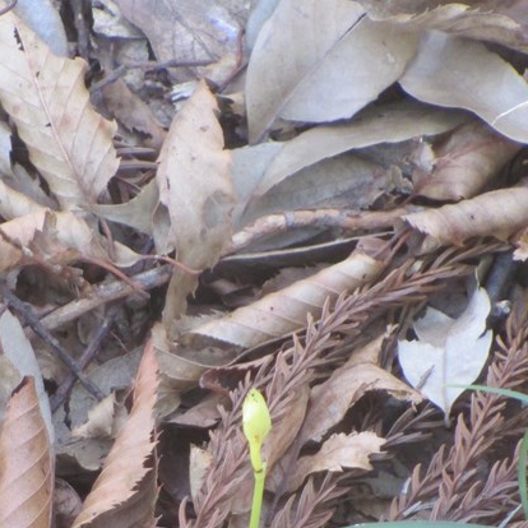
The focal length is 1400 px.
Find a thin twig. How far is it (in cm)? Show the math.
Pixel: (103, 297)
Edges: (41, 324), (170, 269)
Apparent size = √((170 − 41)² + (324 − 269)²) = 140 px
Real size ≈ 4.8 cm
Depth = focal length × real size / apparent size = 1400 × 4.8 / 140 = 48.0 cm
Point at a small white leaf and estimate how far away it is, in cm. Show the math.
Pixel: (448, 351)
Edges: (421, 392), (486, 292)
Apparent size = √((486 − 421)² + (392 − 292)²) = 119 px
Real size ≈ 3.8 cm
Depth = focal length × real size / apparent size = 1400 × 3.8 / 119 = 44.7 cm
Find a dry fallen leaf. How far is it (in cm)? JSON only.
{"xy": [19, 515], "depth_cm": 41.5}
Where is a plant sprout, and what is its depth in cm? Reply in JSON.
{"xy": [259, 467], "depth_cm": 38.4}
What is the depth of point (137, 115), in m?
0.526
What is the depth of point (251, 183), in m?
0.497
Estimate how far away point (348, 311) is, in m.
0.446
